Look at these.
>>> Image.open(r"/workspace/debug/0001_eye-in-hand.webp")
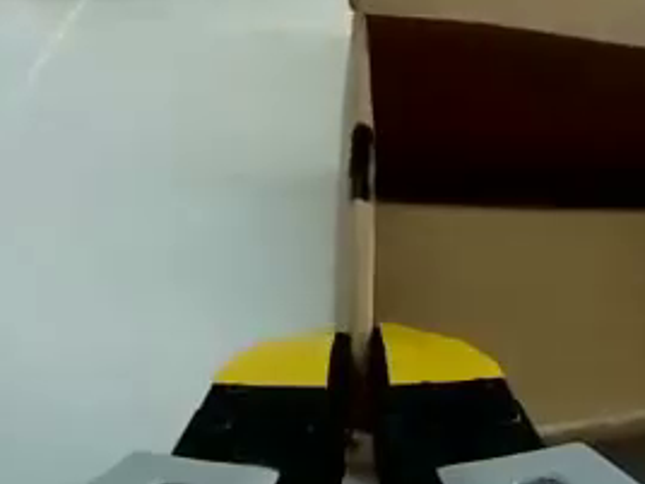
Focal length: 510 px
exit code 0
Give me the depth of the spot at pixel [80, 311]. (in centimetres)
20.8 cm.

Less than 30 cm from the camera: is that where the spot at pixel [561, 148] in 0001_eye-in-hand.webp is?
Yes.

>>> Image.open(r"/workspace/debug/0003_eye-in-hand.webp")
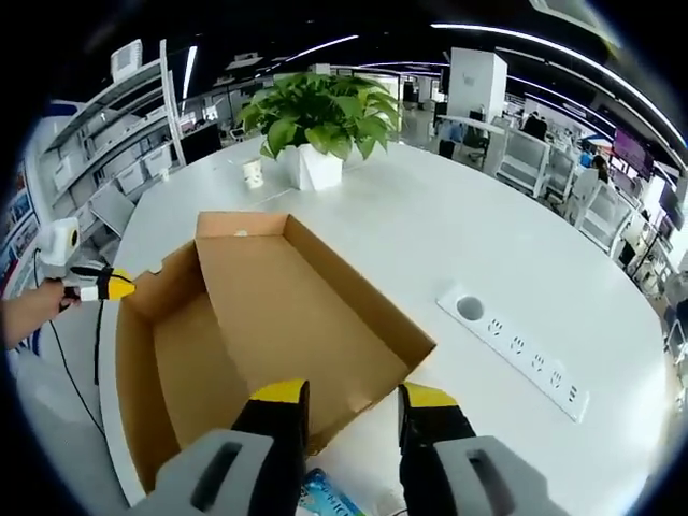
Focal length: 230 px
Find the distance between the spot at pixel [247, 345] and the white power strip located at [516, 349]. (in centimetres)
30.9 cm.

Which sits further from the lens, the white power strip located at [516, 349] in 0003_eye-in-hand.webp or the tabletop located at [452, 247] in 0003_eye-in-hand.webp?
The tabletop.

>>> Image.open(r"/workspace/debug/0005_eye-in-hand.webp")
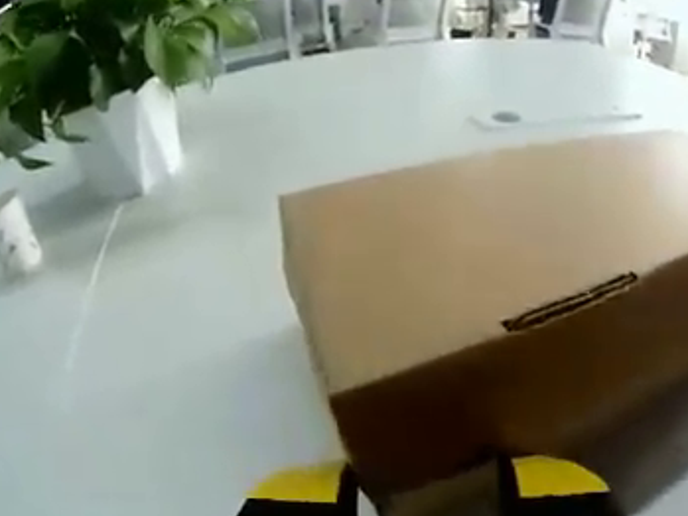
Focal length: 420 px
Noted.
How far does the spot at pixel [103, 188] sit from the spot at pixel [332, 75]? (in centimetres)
47.7 cm.

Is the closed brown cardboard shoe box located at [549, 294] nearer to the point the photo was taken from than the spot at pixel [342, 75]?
Yes.

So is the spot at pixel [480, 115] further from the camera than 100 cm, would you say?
No.

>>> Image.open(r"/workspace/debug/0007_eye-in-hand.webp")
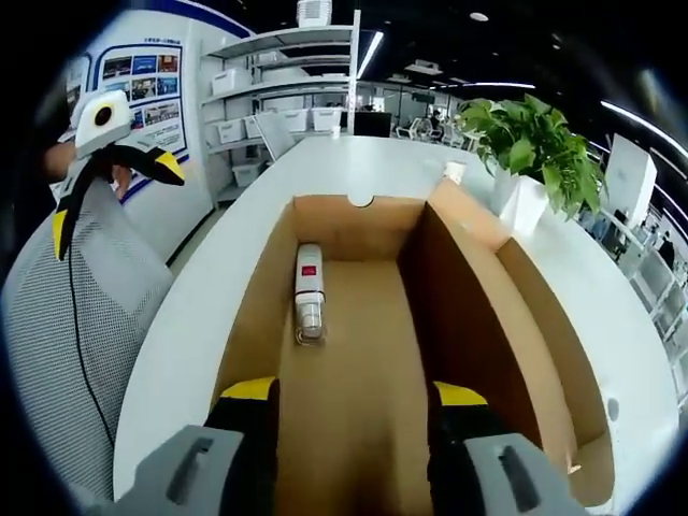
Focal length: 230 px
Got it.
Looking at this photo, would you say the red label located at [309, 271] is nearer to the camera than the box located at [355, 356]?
No.

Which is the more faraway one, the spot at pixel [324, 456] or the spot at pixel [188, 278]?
The spot at pixel [188, 278].

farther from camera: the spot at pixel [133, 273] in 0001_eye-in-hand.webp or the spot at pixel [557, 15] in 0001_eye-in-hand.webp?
The spot at pixel [133, 273] in 0001_eye-in-hand.webp.

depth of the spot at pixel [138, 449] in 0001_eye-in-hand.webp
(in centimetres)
17.9 cm.

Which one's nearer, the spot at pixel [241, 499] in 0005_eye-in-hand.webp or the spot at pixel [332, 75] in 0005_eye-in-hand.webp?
The spot at pixel [241, 499] in 0005_eye-in-hand.webp.

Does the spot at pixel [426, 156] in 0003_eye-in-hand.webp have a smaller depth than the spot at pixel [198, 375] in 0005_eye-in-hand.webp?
No.

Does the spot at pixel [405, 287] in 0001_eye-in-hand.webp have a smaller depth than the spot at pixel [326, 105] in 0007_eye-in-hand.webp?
Yes.

